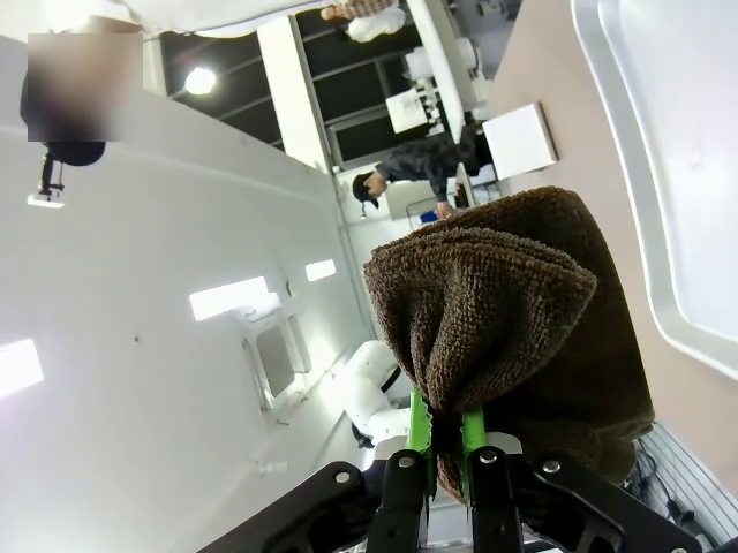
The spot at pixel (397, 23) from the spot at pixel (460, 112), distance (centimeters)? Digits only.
397.6
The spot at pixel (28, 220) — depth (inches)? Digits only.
52.3
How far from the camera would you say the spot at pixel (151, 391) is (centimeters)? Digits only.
182.2
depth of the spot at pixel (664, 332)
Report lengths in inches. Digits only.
12.8
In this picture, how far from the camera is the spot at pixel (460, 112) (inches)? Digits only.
71.1
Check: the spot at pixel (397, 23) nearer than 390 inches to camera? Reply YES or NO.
YES
